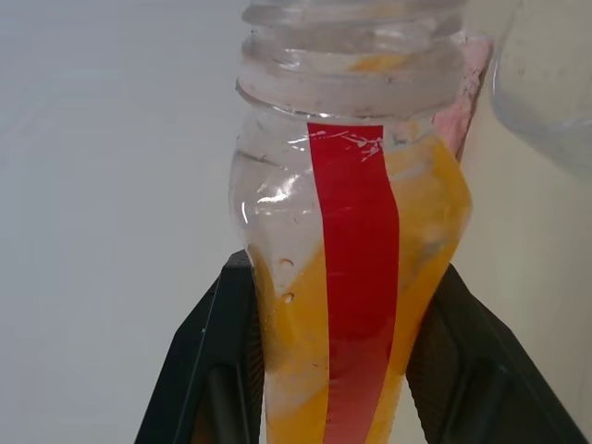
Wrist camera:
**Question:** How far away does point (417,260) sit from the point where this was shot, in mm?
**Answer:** 61 mm

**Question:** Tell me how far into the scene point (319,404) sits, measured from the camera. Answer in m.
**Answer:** 0.073 m

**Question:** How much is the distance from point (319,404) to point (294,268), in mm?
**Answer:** 31 mm

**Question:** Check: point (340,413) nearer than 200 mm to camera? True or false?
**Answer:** True

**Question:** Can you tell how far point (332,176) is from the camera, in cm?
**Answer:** 6.4 cm

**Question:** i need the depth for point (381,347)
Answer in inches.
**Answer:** 2.6 in

